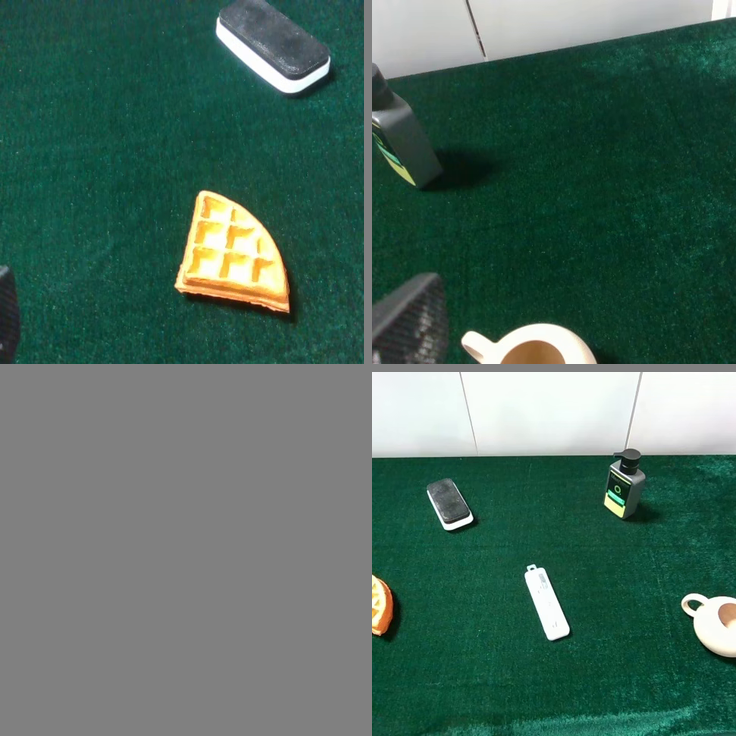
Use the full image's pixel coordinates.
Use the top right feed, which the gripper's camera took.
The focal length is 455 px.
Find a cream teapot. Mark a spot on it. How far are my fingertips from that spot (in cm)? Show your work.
Where the fingertips would meet: pixel (622, 302), depth: about 12.0 cm
Cream teapot: pixel (531, 349), depth: about 33.2 cm
Ahead = object depth - fingertip depth = 33.2 - 12.0 = 21.2 cm
Right of the fingertips: about -5.7 cm
Down from the fingertips: about 8.8 cm
Distance = sqrt(ahead^2 + right^2 + down^2) = sqrt(21.2^2 + (-5.7)^2 + 8.8^2) = 23.7 cm
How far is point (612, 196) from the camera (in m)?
0.478
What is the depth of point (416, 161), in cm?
47.7
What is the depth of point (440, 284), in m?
0.108
